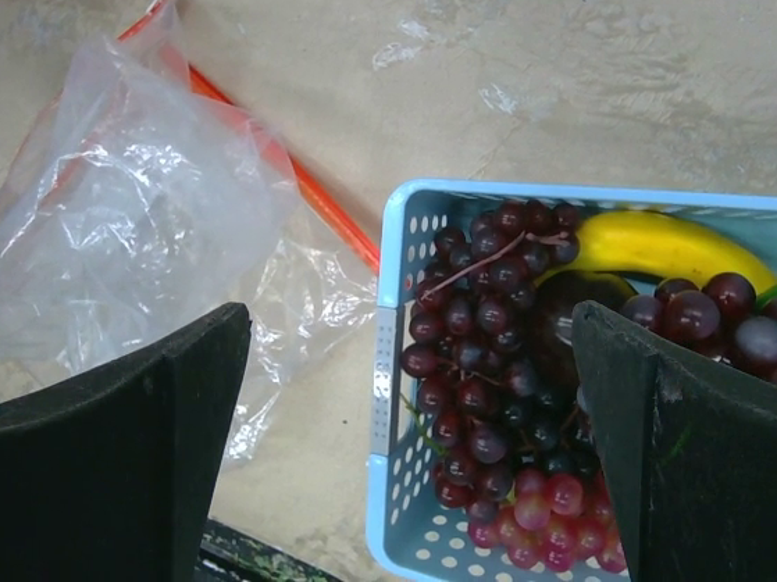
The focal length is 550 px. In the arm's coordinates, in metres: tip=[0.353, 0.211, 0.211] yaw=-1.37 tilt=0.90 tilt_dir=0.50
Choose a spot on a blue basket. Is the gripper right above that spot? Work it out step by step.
Blue basket: pixel (419, 539)
Where the gripper would land: (499, 276)
Error right in the image ~ -0.049 m
Error up in the image ~ -0.152 m
Image right, in the arm's axes = (cos(yaw), sin(yaw)) = (cos(-1.37), sin(-1.37)) = (0.199, -0.980)
Image up, in the arm's axes = (-sin(yaw), cos(yaw)) = (0.980, 0.199)
Move = error right * image right + error up * image up = -0.049 * (0.199, -0.980) + (-0.152) * (0.980, 0.199) = (-0.159, 0.018) m
Target = tip + move = (0.353, 0.211) + (-0.159, 0.018) = (0.194, 0.229) m
Length of the move = sqrt((-0.159)**2 + 0.018**2) = 0.160 m
Lined up (within 0.02 m)? 0.160 >= 0.02, so no
